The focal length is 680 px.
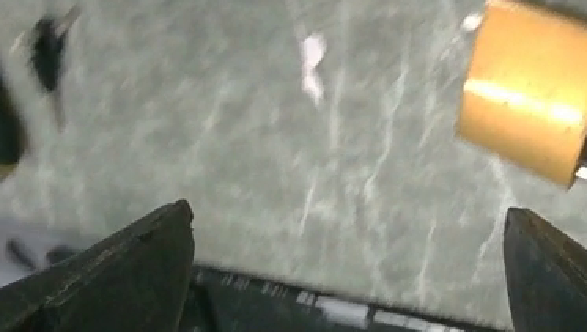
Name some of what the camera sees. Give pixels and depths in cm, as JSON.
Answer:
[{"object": "brass padlock", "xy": [539, 88], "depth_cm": 20.8}]

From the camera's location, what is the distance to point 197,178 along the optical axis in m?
0.397

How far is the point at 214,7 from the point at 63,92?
0.176 meters

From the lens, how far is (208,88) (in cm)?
35.3

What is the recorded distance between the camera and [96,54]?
41.2 cm

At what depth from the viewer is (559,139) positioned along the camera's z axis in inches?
8.29

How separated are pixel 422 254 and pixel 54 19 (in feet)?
0.883

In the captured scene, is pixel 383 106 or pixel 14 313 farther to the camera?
pixel 383 106

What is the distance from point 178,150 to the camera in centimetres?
39.7

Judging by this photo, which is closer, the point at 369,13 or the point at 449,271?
the point at 369,13

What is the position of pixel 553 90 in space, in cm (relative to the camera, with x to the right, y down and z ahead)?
(8.1, -2.4, 20.5)

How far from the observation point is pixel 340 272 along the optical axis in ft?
1.135

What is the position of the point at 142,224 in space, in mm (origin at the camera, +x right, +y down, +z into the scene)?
(-28, 11, 133)

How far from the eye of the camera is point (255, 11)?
1.004 ft

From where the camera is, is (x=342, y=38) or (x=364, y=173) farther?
(x=364, y=173)

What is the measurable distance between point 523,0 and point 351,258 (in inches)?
6.35

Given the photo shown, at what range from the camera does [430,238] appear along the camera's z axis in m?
0.293

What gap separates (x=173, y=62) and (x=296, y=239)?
112 millimetres
